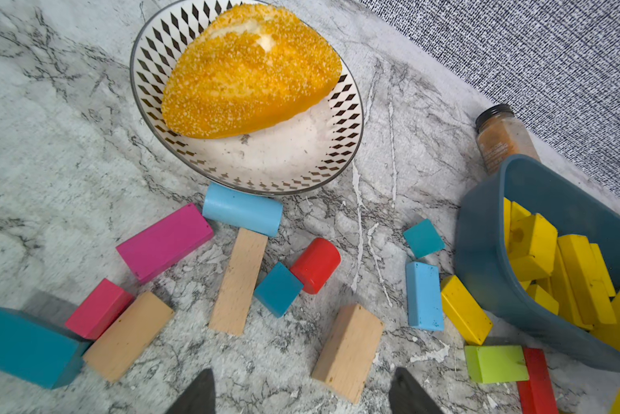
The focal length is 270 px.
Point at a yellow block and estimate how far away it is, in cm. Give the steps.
Location: (470, 320)
Edge pixels: (451, 320), (476, 301)
Size in the image = √((476 − 451)² + (320 − 301)²) = 31 px
Actual size ≈ 3.2 cm
Depth = focal length × actual size ÷ size in the image = 270 × 3.2 ÷ 31 = 27.9 cm
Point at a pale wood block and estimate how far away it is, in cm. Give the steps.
Location: (238, 286)
Edge pixels: (223, 277), (255, 286)
Size in the image = √((255 − 223)² + (286 − 277)²) = 33 px
Actual size ≈ 2.4 cm
Depth = focal length × actual size ÷ size in the image = 270 × 2.4 ÷ 33 = 19.6 cm
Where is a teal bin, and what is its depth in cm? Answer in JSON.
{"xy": [524, 181], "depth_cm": 31.7}
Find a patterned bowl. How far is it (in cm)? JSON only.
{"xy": [286, 159], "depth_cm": 26.0}
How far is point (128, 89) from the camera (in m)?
0.241
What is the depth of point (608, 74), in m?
0.375
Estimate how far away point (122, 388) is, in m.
0.174
